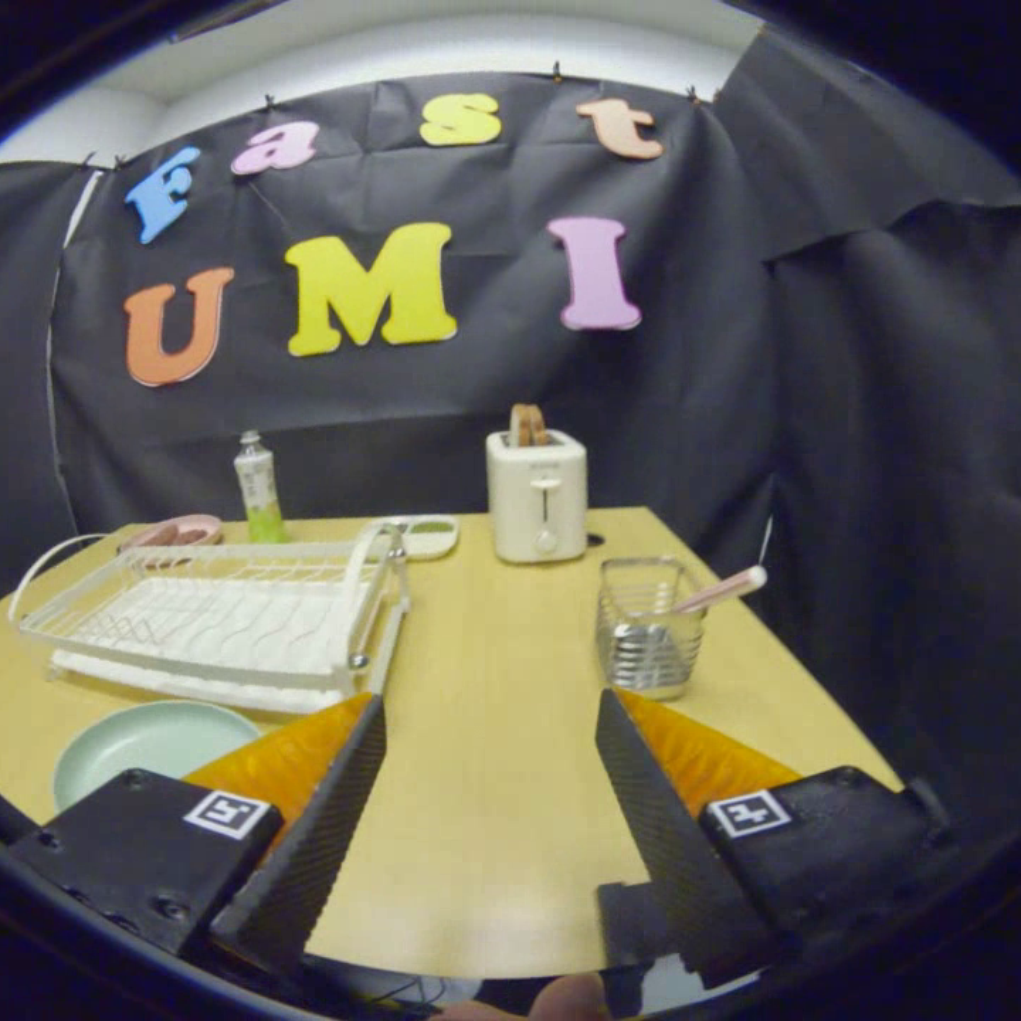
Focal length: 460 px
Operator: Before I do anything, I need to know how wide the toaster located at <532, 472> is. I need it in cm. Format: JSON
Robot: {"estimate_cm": 12.7}
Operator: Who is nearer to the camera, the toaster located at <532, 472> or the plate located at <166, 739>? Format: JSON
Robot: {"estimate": "plate"}
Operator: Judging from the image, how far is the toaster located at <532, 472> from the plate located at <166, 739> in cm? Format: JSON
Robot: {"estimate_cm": 51.4}
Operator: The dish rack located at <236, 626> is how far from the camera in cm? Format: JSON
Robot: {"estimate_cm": 41.3}
